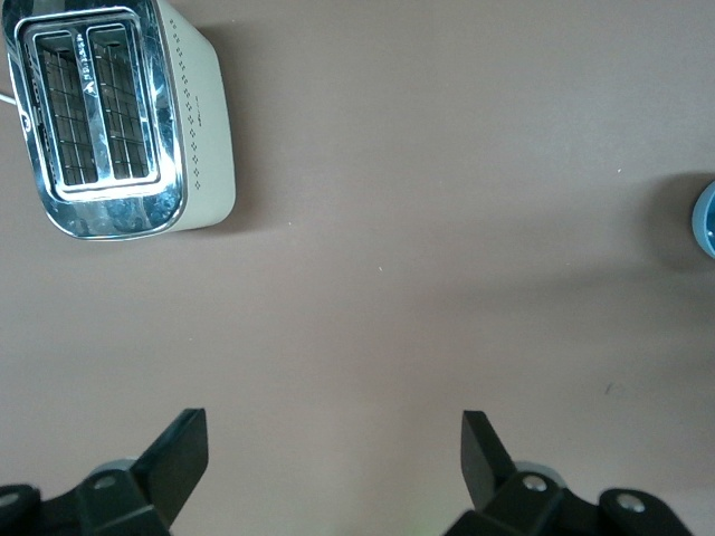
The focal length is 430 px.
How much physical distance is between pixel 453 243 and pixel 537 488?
1.672 feet

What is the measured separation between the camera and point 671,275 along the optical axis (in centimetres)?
59.2

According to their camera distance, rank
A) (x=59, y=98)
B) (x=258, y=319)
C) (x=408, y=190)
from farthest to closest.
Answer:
(x=258, y=319) → (x=408, y=190) → (x=59, y=98)

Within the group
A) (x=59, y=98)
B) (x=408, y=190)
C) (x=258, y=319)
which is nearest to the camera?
(x=59, y=98)

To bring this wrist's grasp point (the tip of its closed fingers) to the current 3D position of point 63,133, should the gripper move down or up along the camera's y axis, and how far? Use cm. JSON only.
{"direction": "up", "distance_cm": 20.3}

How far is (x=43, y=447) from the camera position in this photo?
67.4 centimetres

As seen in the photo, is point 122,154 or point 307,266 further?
point 307,266

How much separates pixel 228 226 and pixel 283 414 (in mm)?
291

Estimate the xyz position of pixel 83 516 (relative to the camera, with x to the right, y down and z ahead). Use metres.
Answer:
(-0.060, 0.053, 0.093)

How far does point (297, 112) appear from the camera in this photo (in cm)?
57.3

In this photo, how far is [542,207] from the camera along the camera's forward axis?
1.912 feet

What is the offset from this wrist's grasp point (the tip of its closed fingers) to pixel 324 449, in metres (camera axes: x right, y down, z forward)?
(-0.045, 0.206, 0.492)

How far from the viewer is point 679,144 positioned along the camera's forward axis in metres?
0.562

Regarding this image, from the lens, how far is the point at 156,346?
0.639 metres

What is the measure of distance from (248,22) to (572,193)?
1.583ft

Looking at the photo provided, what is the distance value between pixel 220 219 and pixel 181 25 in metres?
0.222

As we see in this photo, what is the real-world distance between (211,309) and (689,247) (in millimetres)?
671

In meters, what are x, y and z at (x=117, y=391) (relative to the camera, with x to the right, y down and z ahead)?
(-0.370, 0.180, 0.653)

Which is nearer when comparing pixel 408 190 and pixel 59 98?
pixel 59 98

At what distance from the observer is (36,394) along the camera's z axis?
0.659 meters

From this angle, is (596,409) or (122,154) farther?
(596,409)

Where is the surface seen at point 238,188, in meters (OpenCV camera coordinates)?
(-0.168, -0.116, 0.594)

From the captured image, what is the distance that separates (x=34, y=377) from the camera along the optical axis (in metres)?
0.654

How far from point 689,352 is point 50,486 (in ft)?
3.250

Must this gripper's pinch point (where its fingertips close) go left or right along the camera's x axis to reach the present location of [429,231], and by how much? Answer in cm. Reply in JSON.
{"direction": "right", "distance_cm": 10.4}

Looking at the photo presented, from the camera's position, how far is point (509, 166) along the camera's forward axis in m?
0.576

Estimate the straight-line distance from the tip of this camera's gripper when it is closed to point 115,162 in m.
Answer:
0.396
